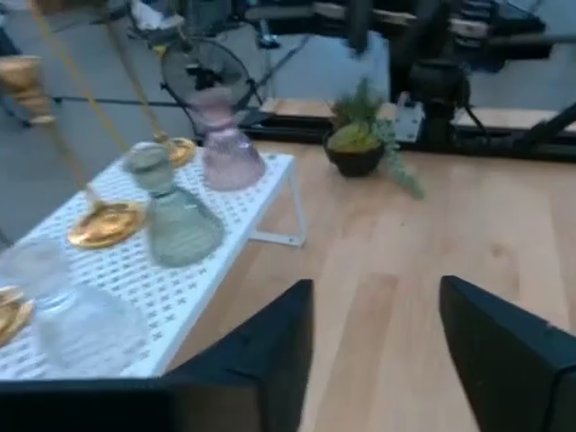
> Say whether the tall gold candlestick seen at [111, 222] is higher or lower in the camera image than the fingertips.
higher
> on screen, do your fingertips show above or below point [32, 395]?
above
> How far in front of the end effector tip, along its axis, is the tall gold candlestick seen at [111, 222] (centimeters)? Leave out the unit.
24.7
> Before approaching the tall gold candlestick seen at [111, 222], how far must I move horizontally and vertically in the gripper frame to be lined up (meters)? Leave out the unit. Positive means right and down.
[-0.223, 0.070]
